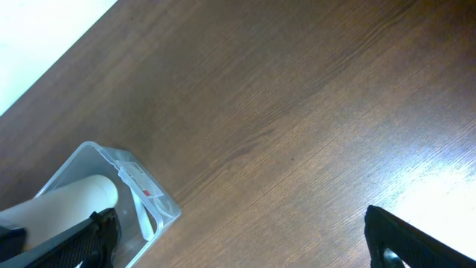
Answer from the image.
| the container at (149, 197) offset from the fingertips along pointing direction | 0.214 metres |
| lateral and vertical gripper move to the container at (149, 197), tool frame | Left: 0.130 metres; down: 0.165 metres |
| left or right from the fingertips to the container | Left |
